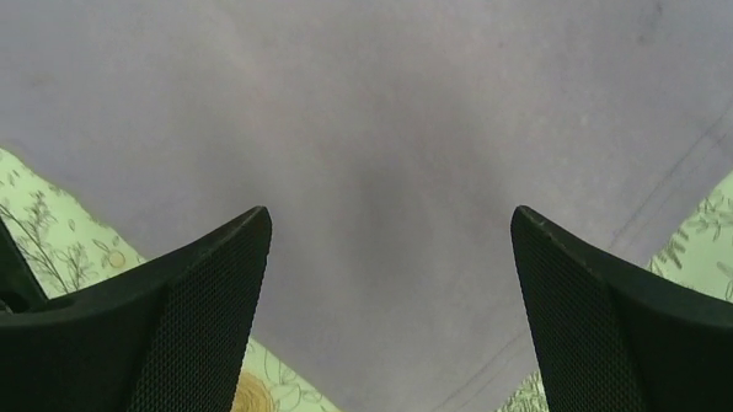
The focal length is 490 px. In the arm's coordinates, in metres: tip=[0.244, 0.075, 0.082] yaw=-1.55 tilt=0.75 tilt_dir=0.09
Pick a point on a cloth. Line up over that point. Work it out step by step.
Cloth: pixel (397, 51)
Where the gripper would land: (401, 178)
Error right in the image: about -0.003 m
Error up in the image: about 0.057 m
Image right, in the arm's axes = (cos(yaw), sin(yaw)) = (cos(-1.55), sin(-1.55)) = (0.021, -1.000)
Image up, in the arm's axes = (-sin(yaw), cos(yaw)) = (1.000, 0.021)
Move = error right * image right + error up * image up = -0.003 * (0.021, -1.000) + 0.057 * (1.000, 0.021) = (0.057, 0.004) m
Goal = tip + move = (0.244, 0.075) + (0.057, 0.004) = (0.301, 0.079) m
Distance to move = sqrt(0.057^2 + 0.004^2) = 0.057 m
Lined up before moving (within 0.02 m)? 0.057 >= 0.02, so no
